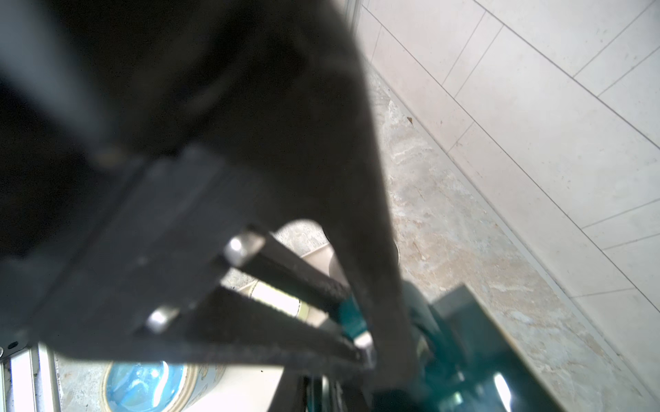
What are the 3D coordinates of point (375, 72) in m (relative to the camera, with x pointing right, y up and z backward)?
(0.147, 0.360, -0.595)

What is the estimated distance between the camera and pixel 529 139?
0.38 meters

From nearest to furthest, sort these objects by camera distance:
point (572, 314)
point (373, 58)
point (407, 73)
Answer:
point (572, 314)
point (407, 73)
point (373, 58)

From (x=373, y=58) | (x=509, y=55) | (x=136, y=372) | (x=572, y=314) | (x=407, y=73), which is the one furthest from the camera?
(x=373, y=58)

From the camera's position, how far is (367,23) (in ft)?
1.88

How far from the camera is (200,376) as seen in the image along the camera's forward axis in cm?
22.6

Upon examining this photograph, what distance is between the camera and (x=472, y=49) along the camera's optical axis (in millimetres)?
401

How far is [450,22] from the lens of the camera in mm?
414

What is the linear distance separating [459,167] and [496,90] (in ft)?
0.49

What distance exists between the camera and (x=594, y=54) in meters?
0.29

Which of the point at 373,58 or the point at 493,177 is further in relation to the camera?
the point at 373,58

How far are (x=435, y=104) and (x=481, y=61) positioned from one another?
11.0cm

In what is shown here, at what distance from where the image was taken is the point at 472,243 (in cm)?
41.9

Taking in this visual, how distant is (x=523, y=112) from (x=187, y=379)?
566mm

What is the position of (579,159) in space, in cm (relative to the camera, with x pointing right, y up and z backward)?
(38.1, 8.7, -33.7)

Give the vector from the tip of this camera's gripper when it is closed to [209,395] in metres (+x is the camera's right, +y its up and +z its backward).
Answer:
(-0.140, -0.161, -0.206)

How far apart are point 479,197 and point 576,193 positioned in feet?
0.43

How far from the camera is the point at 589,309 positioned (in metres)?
0.40

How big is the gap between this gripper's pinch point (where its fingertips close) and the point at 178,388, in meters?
0.19

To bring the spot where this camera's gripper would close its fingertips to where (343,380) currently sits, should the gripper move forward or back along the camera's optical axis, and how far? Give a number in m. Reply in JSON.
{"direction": "back", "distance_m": 0.027}

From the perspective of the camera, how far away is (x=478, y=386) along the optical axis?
2.58 inches

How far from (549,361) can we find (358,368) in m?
0.48

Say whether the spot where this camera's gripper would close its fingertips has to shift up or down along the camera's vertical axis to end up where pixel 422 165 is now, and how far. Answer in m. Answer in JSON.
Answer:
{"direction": "up", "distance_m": 0.159}

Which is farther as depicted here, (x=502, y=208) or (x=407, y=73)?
(x=407, y=73)

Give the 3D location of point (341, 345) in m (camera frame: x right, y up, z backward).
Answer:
(0.007, -0.033, -0.065)

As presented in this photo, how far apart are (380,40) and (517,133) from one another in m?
0.37

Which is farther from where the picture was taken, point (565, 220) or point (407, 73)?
point (407, 73)
